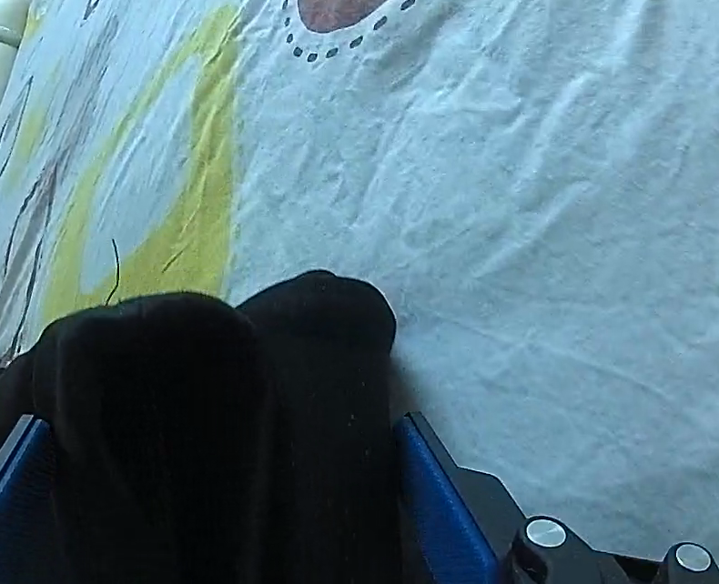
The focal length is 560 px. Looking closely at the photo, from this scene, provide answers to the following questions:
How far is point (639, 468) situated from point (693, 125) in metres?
0.061

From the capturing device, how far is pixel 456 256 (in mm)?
125

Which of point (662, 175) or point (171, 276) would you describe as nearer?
point (662, 175)

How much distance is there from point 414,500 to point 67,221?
1.199 ft

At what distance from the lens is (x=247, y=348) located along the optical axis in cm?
10.3

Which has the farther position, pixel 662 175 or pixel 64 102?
pixel 64 102

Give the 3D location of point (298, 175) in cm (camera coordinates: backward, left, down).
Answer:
(-17.7, 1.9, -3.8)

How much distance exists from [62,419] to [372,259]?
8.4 cm

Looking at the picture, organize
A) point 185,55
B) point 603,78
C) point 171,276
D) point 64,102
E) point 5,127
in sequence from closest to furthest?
point 603,78, point 171,276, point 185,55, point 64,102, point 5,127

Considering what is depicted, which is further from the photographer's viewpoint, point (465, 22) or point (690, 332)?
point (465, 22)

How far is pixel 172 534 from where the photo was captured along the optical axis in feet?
0.333

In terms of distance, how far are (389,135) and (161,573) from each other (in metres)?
0.123

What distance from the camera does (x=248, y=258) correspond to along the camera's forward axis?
0.607 feet

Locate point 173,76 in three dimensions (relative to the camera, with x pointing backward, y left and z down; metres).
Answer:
(-0.286, 0.101, -0.122)

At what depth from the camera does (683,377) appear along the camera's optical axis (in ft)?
0.271

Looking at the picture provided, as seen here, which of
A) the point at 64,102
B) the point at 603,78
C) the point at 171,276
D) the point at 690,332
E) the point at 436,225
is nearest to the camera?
the point at 690,332

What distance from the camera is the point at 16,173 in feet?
2.318

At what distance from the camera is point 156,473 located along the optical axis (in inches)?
4.00

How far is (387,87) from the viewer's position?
155 mm

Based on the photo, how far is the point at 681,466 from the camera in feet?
0.258

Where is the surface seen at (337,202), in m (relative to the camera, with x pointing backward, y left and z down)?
(-0.160, 0.006, -0.026)

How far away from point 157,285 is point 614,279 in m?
0.190
